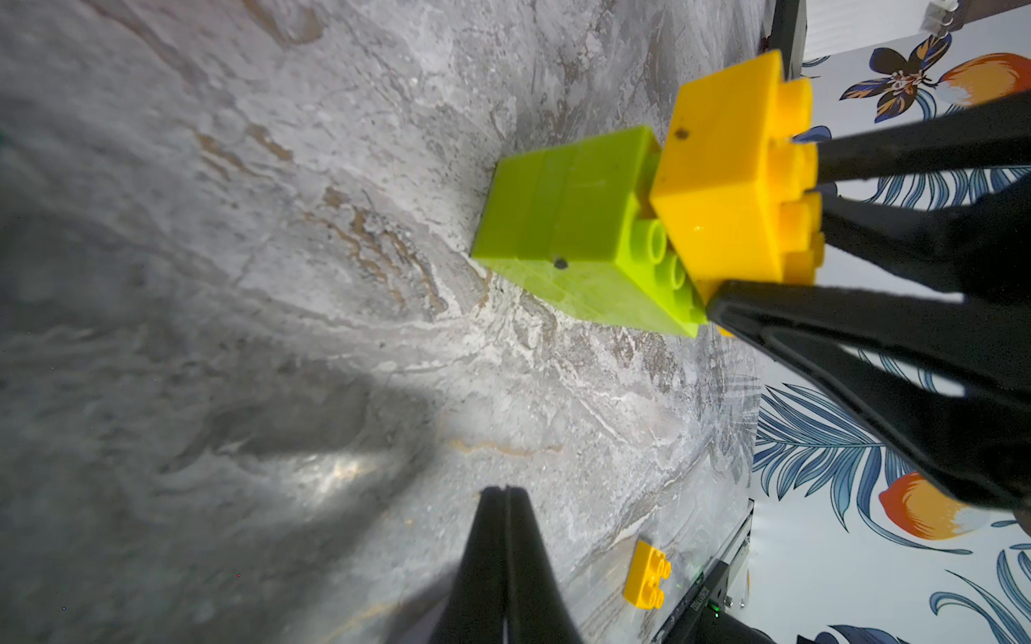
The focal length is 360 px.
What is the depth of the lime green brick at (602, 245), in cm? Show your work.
Actual size ≈ 4.8 cm
Opposite edges: (495, 271), (665, 231)
Apparent size = √((665 - 495)² + (271 - 231)²) = 175 px
Distance from the camera = focal length · actual size / apparent size = 360 · 4.8 / 175 = 9.9 cm
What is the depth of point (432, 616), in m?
0.110
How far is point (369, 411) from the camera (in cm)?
8.9
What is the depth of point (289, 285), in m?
0.074
